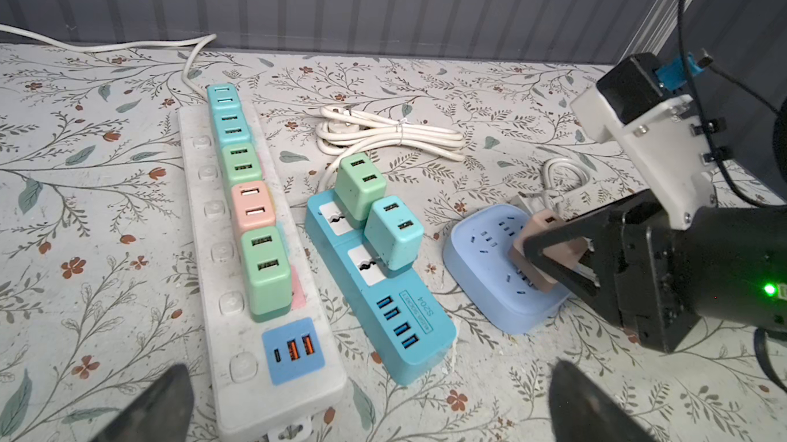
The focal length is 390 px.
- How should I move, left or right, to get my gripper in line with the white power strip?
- Left
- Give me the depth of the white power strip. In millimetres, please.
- 225 mm
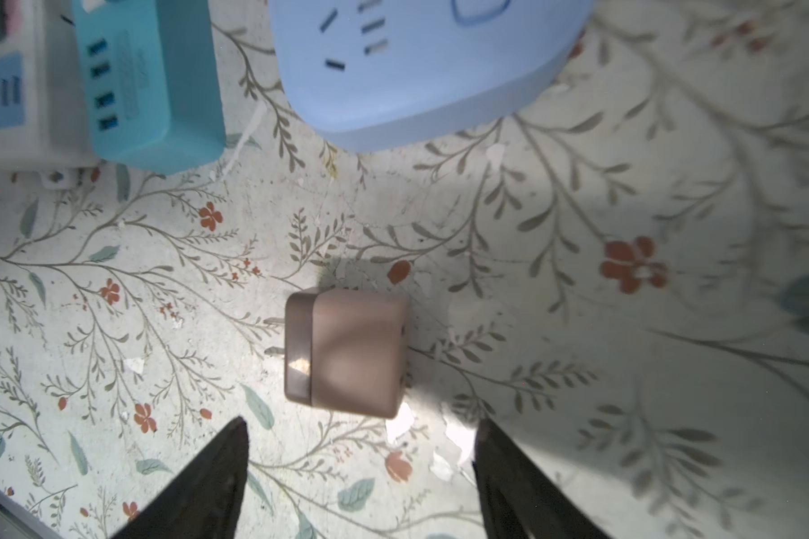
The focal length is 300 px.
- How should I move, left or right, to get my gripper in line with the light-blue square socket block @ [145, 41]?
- Left
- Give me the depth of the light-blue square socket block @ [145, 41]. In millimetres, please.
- 124 mm
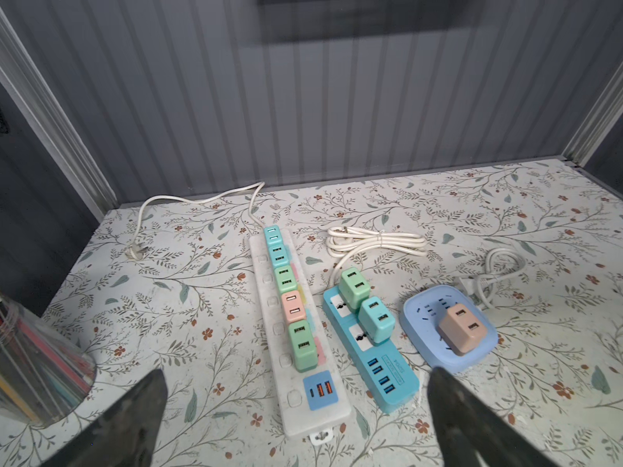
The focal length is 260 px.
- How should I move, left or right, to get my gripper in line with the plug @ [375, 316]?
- Right
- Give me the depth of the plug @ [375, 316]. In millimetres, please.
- 316 mm
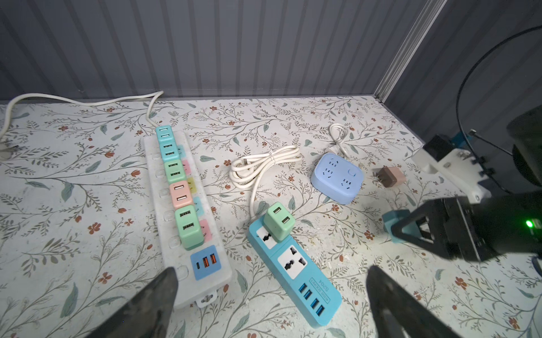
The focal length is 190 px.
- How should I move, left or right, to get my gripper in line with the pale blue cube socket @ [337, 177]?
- Right
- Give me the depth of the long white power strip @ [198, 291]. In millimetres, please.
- 239 mm
